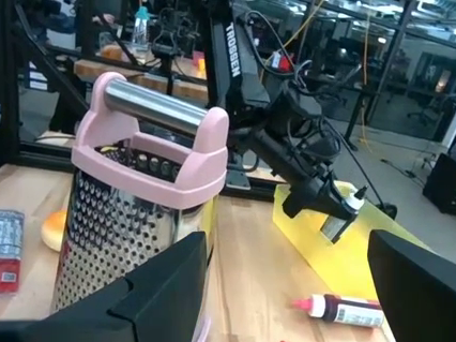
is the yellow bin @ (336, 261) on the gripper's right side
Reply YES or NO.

YES.

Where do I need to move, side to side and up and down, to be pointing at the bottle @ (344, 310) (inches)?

right 3.7, down 9.7

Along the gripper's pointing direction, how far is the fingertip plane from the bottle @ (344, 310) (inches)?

10.5

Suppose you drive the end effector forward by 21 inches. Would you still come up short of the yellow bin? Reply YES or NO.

NO.

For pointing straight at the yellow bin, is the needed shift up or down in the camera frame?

down

